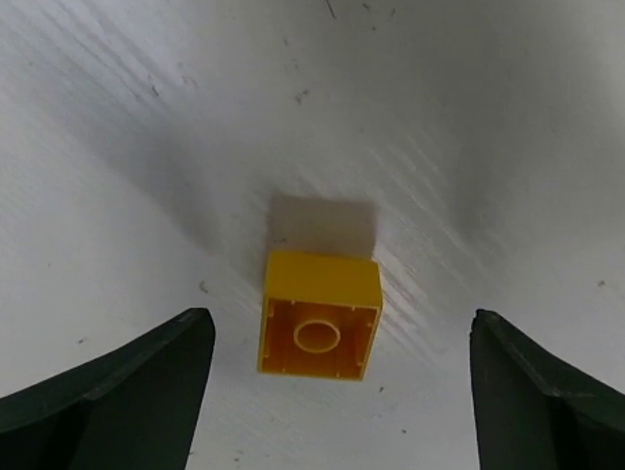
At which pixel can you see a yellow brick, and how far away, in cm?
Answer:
(319, 315), 15 cm
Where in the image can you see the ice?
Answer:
I can't see the ice here.
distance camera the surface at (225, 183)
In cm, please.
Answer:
Somewhere near 15 cm.
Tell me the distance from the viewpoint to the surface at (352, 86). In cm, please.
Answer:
It's about 13 cm away.
